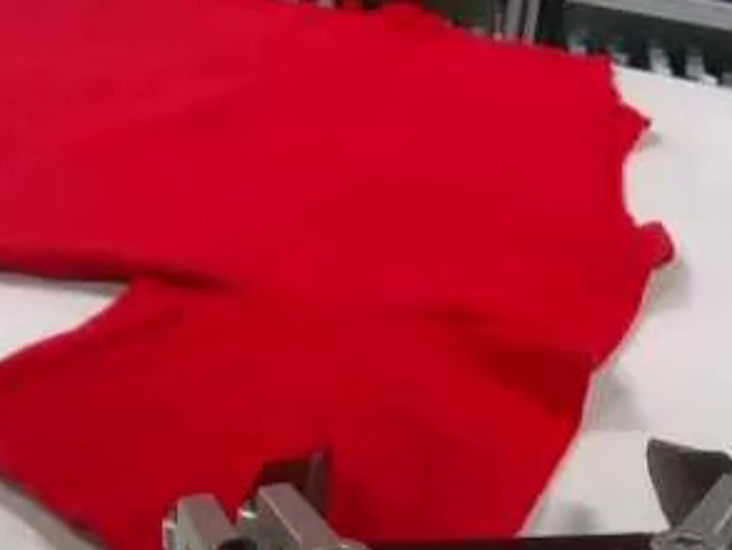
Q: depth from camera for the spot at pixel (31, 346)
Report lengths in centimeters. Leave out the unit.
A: 29.3
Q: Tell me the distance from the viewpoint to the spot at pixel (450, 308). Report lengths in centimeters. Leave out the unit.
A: 32.8
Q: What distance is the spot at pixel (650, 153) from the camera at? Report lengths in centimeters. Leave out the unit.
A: 49.4
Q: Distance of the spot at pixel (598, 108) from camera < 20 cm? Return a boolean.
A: false
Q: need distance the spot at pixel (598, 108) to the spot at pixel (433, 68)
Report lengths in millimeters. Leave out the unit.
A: 120
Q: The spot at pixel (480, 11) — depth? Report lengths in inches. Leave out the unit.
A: 64.7
